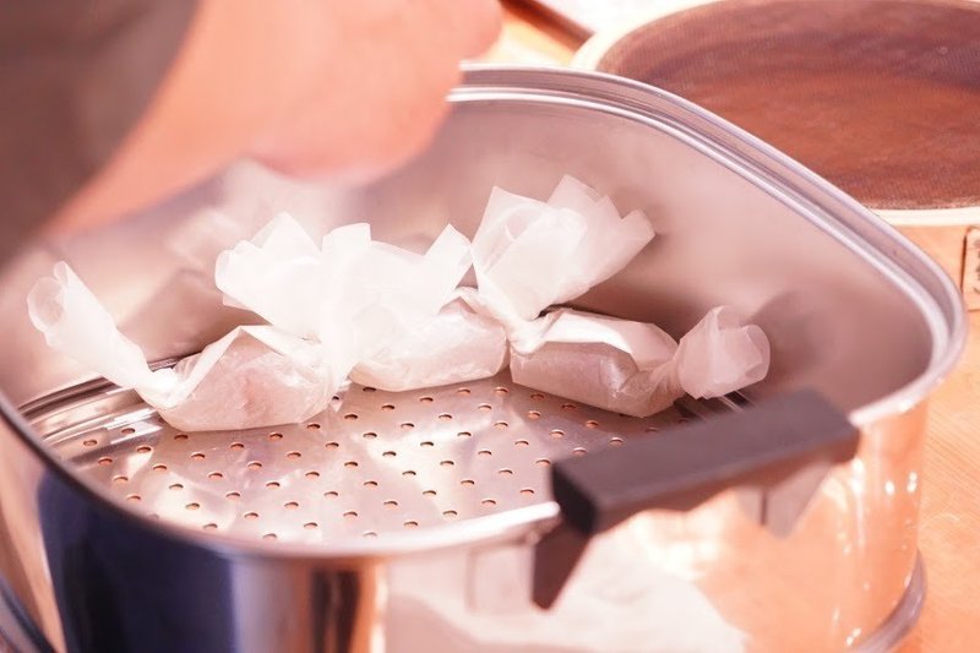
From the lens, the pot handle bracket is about 51.2 cm away.
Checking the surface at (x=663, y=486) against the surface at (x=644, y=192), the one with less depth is the surface at (x=663, y=486).
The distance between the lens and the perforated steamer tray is 69.2 cm.
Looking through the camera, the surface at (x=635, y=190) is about 73.2 cm away.
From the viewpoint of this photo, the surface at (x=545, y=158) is 74.4 cm away.
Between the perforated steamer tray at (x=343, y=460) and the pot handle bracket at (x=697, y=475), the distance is 20.7 cm.
